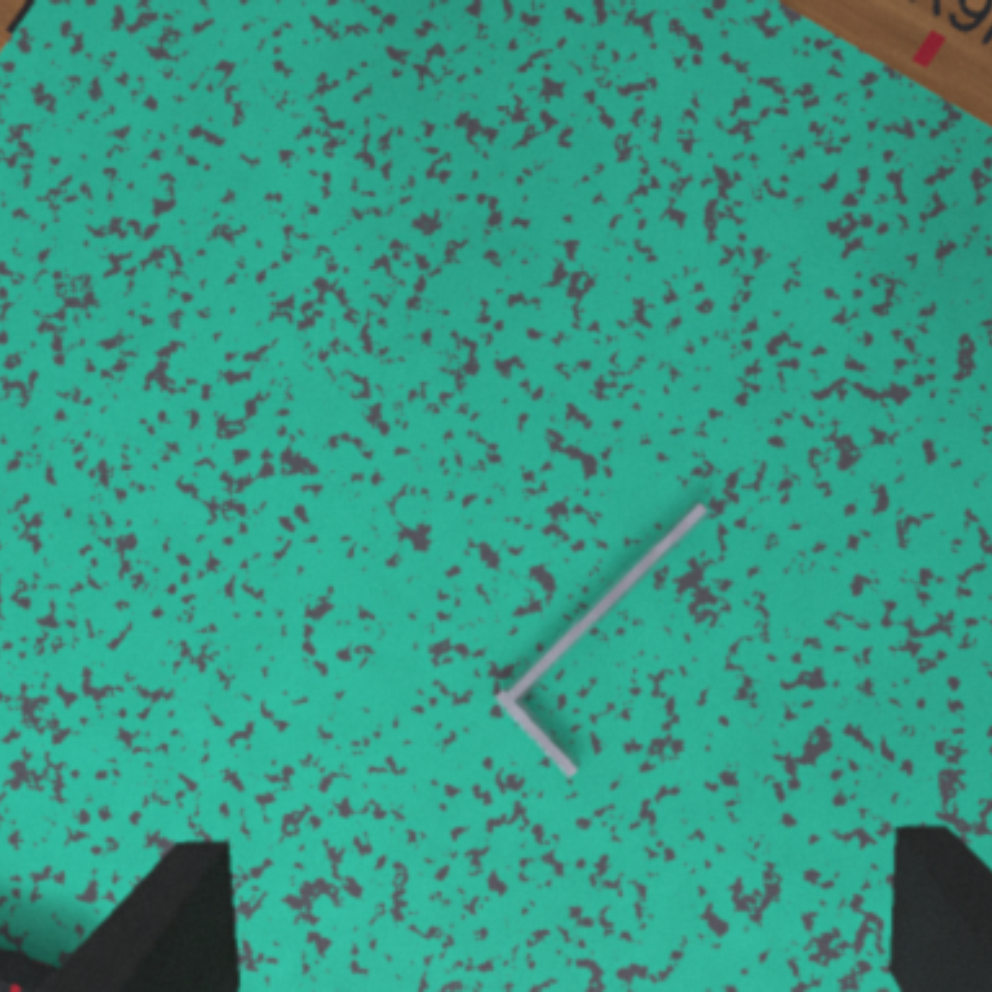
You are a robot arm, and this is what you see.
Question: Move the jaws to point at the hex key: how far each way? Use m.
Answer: 0.004 m right, 0.018 m up.

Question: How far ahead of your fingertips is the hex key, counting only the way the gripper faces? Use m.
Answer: 0.061 m.

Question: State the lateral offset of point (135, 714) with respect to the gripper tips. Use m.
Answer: 0.090 m left.

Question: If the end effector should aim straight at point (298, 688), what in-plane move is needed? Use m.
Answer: 0.055 m left, 0.004 m up.

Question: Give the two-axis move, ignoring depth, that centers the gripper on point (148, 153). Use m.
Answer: 0.091 m left, 0.117 m up.

